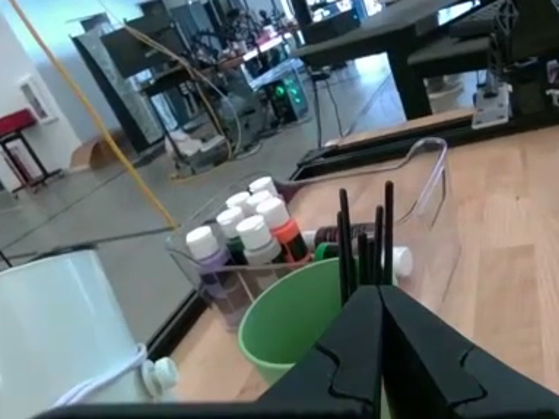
(1) Of the surface at [148, 32] and the surface at [390, 57], which one is farther from the camera?
Solution: The surface at [148, 32] is further.
(2) Of the surface at [431, 399] and the surface at [251, 83], which one is farther from the camera?
Solution: The surface at [251, 83] is further.
(3) Of the surface at [40, 279] and the surface at [19, 81], which one is farther from the camera?
Solution: The surface at [19, 81] is further.
